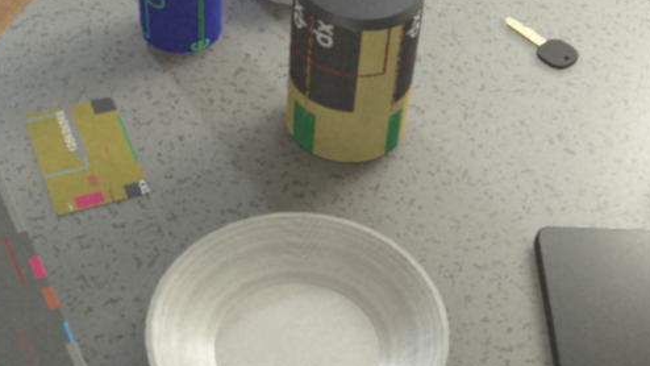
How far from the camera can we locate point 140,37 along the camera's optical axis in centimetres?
75.5

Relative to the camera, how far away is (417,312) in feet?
1.937

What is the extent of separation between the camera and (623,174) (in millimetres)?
694

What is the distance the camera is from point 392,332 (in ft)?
1.943

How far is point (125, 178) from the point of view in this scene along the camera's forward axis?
0.666 metres

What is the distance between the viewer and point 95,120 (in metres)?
0.698

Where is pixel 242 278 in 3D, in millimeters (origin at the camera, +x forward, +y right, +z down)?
(610, -44, 51)

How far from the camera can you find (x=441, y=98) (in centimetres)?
73.3

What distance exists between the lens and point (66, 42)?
0.747 metres

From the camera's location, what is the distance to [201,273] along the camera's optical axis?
60.0cm
